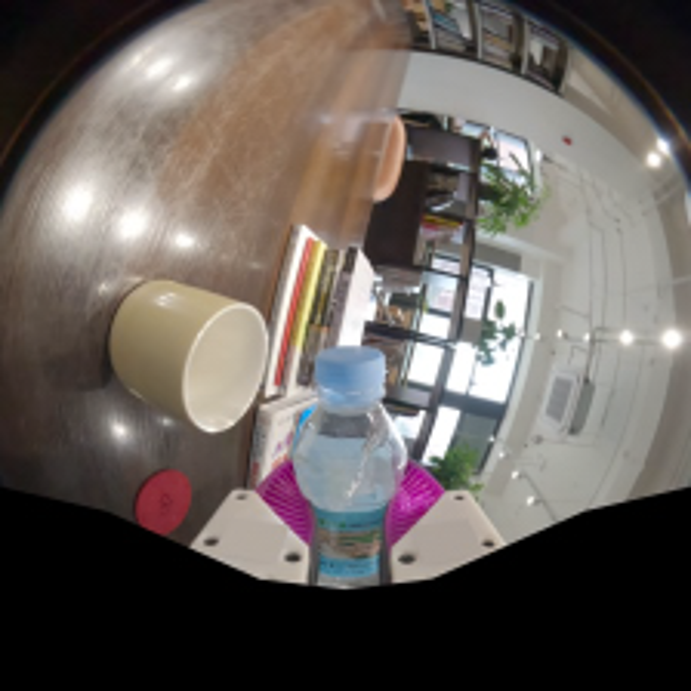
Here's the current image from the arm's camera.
### Would pixel <396, 239> be more than 10 feet from the camera in this shot?
no

### Am I right that pixel <371, 214> is closer to the camera than pixel <504, 266>, or not?
yes

### How much farther from the viewer is pixel <541, 350> than pixel <365, 229>?
13.6 feet

### please estimate depth for pixel <535, 350>
16.1 feet

### depth from camera for pixel <433, 294>
17.8 feet

### What's the as-the-crow-flies distance from pixel <365, 229> to pixel <504, 266>?
19.5 feet

### Find the distance between pixel <433, 294> and pixel <396, 239>.
14.1 feet

